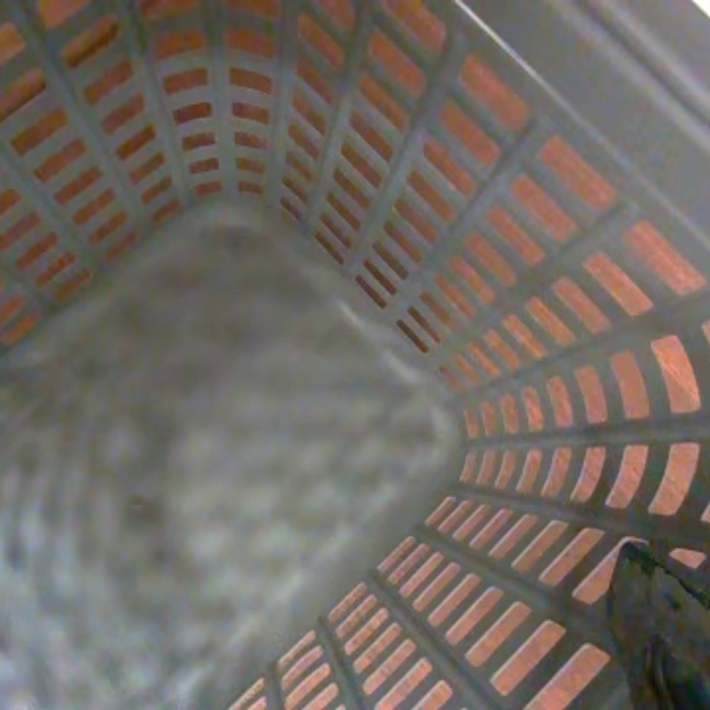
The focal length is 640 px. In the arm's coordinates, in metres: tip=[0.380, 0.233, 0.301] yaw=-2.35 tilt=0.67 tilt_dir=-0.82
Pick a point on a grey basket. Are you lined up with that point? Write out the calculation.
Grey basket: at (624, 255)
Where the gripper would land if lowered vertically: (282, 516)
Error right in the picture: about 0.101 m
Error up in the picture: about 0.084 m
Picture right, in the arm's axes = (cos(yaw), sin(yaw)) = (cos(-2.35), sin(-2.35)) = (-0.703, -0.711)
Picture up, in the arm's axes = (-sin(yaw), cos(yaw)) = (0.711, -0.703)
Move = error right * picture right + error up * picture up = 0.101 * (-0.703, -0.711) + 0.084 * (0.711, -0.703) = (-0.011, -0.131) m
Target = tip + move = (0.380, 0.233) + (-0.011, -0.131) = (0.369, 0.102) m
Distance to move = sqrt((-0.011)^2 + (-0.131)^2) = 0.131 m
Lined up (within 0.02 m)? 0.131 >= 0.02, so no
